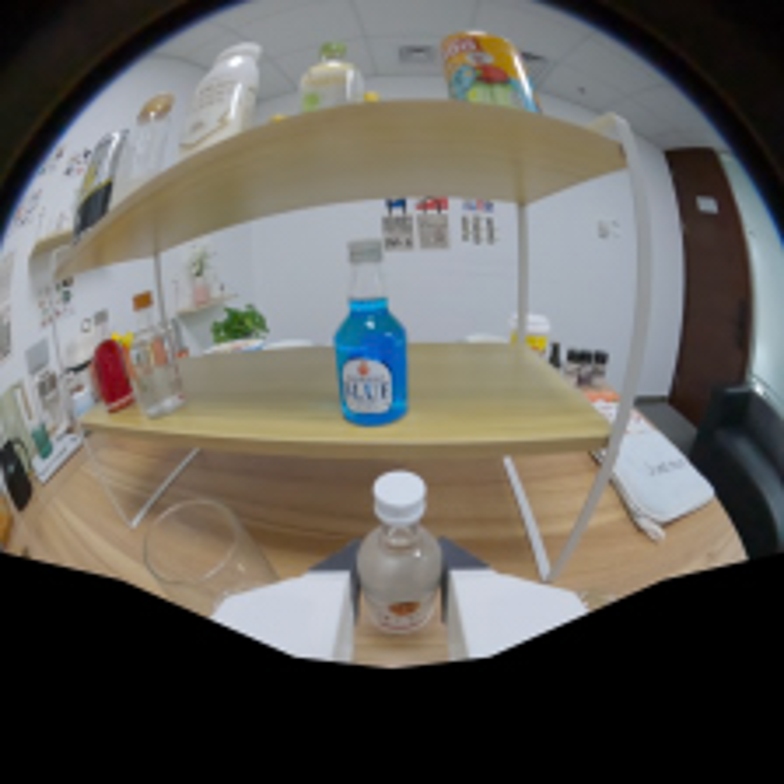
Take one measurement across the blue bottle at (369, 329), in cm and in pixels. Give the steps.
Real size ≈ 9.6 cm
Endpoints: (364, 243), (375, 425)
Size in pixels = √((375 − 364)² + (425 − 243)²) = 182 px
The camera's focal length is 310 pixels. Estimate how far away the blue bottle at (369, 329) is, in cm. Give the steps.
Distance from the camera = focal length × real size ÷ size in pixels = 310 × 9.6 ÷ 182 = 16.4 cm
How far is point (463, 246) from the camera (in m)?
1.704
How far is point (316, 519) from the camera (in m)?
0.304
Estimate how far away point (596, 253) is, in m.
1.606
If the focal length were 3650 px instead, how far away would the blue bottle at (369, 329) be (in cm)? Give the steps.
Distance from the camera = focal length × real size ÷ size in pixels = 3650 × 9.6 ÷ 182 = 192.5 cm
